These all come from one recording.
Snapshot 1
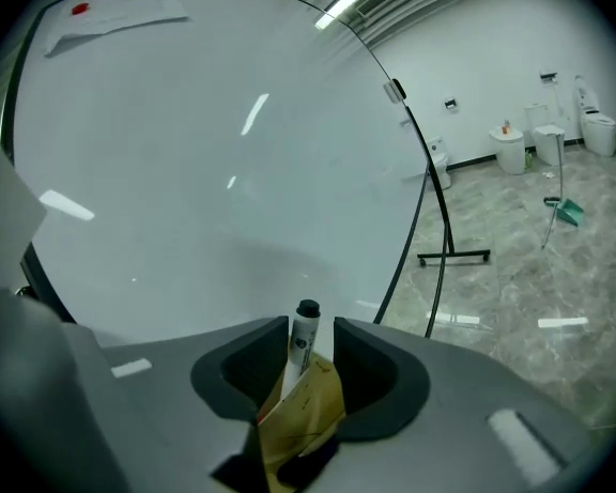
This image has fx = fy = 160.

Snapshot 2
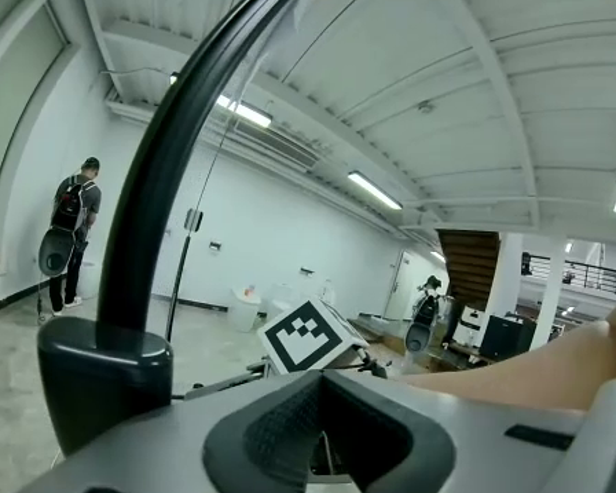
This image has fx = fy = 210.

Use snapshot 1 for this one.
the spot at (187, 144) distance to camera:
10.2 centimeters
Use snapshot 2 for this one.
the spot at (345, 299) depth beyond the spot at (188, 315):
187.1 centimeters
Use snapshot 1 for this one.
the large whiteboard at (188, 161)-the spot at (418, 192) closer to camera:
The large whiteboard at (188, 161)
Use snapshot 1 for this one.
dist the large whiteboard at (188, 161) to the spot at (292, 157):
10.6 centimeters
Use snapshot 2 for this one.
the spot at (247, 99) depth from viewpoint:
240.3 centimeters
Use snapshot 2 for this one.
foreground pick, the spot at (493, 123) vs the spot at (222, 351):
The spot at (493, 123)
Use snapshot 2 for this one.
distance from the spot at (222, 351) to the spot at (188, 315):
101.7 centimeters
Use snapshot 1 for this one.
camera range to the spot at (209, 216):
11.5 centimeters
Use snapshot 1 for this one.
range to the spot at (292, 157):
16.7 centimeters
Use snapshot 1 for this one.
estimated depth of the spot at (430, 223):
155.7 centimeters
